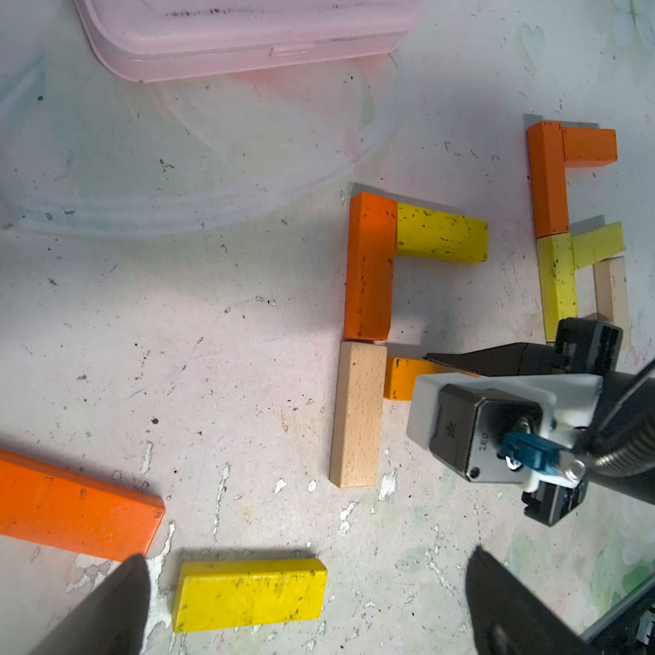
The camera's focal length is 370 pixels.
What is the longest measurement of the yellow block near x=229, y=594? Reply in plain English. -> That's around 8.9 cm.
